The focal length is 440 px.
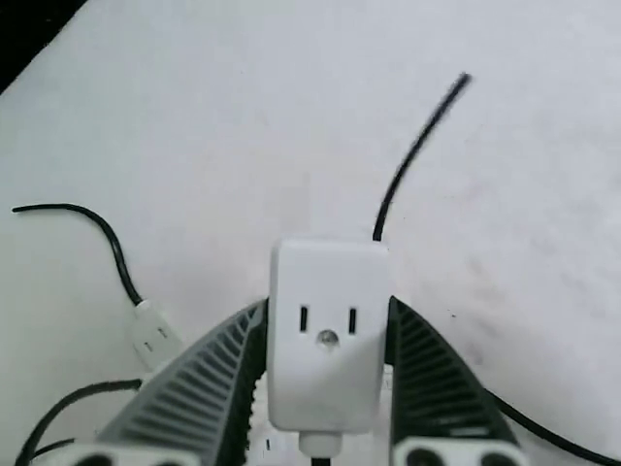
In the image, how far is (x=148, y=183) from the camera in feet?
0.808

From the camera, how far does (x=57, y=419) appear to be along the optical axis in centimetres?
26.9

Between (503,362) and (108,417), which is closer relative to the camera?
(503,362)

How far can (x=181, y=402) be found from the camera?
8.8 centimetres

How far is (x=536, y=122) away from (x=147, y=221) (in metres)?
0.210

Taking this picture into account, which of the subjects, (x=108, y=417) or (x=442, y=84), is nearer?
(x=442, y=84)

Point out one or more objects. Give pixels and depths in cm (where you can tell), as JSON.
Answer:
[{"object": "white outlet socket", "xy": [326, 339], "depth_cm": 11.3}, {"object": "thin black cord", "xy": [118, 263]}]

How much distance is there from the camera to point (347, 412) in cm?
11.1

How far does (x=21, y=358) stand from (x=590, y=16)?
368 millimetres

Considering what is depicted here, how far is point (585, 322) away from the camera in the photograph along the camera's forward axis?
220 millimetres

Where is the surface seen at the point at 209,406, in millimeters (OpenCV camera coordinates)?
(-18, 35, 87)

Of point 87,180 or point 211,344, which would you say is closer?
point 211,344

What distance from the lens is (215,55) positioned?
23.8cm

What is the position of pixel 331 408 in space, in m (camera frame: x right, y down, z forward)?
(0.008, 0.045, 0.111)

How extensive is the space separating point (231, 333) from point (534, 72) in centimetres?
19.9

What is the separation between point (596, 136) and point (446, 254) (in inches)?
3.60

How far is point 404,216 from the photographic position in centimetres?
23.0

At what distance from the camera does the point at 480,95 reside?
0.728 feet
